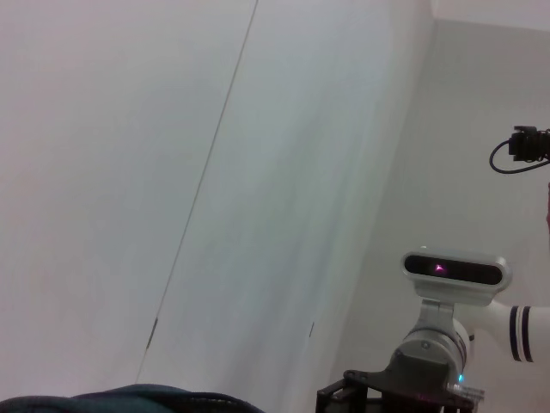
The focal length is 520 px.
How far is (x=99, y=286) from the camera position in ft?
2.006

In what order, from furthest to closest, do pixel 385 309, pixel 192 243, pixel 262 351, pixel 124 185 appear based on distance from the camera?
pixel 385 309
pixel 262 351
pixel 192 243
pixel 124 185

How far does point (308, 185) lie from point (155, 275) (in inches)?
18.77

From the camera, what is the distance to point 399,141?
5.566ft

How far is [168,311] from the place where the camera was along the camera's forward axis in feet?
2.464

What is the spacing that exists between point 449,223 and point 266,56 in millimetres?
1017

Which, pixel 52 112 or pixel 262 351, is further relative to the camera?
pixel 262 351

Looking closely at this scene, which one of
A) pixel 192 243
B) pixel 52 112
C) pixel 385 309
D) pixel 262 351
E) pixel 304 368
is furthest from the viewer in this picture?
pixel 385 309

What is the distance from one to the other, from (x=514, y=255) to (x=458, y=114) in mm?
472

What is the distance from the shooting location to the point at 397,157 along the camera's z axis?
66.87 inches

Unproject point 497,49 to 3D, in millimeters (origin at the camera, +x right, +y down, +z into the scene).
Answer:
(727, -510, 1691)

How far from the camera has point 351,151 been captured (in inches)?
50.54

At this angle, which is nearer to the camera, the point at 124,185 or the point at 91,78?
the point at 91,78

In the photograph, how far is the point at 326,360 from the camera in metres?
1.538

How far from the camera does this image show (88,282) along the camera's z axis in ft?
1.949

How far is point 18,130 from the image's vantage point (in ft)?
1.545

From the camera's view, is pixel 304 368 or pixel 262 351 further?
pixel 304 368

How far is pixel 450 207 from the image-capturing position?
162.8 centimetres

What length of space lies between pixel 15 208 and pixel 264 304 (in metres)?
0.627

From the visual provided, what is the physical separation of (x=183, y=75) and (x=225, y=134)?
0.134m

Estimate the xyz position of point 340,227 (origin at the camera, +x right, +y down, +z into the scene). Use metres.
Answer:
(0.184, 0.048, 1.353)

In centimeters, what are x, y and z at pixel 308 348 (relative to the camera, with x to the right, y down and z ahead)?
(10.2, 36.5, 136.8)

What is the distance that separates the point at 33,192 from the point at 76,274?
115mm
